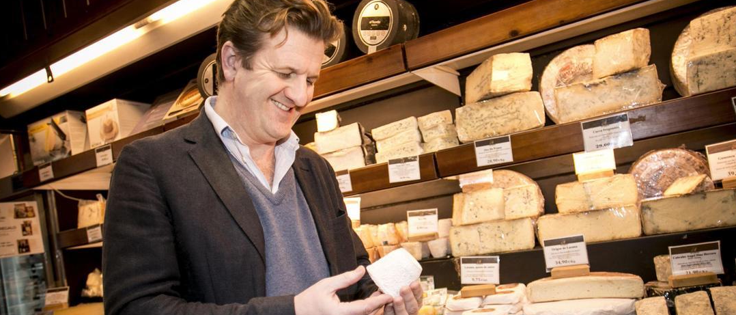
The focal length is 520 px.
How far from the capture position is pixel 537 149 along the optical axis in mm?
2023

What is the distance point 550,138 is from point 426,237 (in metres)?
0.93

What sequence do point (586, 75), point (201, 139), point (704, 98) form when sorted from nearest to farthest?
point (201, 139) < point (704, 98) < point (586, 75)

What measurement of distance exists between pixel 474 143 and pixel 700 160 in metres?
0.95

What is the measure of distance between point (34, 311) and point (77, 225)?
0.80 metres

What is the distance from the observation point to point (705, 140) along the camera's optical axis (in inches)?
88.3

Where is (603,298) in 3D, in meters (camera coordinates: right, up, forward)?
(0.94, -0.56, 2.00)

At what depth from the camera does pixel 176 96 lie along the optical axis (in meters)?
3.71

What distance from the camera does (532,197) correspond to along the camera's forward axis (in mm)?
2320

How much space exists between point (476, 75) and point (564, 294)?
105 cm

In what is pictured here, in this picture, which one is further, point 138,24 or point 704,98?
point 138,24

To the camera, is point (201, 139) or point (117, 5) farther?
point (117, 5)

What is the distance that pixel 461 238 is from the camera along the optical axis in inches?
97.2

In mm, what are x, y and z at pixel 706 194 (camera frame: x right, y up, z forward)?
(1330, -144, 1952)

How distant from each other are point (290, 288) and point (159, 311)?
36 centimetres

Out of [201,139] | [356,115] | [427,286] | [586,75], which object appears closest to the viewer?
[201,139]

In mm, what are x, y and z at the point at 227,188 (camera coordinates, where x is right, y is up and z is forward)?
(-365, -81, 1363)

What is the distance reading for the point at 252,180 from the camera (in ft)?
4.85

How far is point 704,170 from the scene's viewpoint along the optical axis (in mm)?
2087

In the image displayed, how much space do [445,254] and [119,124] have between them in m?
2.39

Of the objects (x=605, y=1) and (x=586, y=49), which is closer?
(x=605, y=1)

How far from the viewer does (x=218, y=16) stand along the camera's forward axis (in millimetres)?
2943

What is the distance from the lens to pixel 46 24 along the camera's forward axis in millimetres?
3331
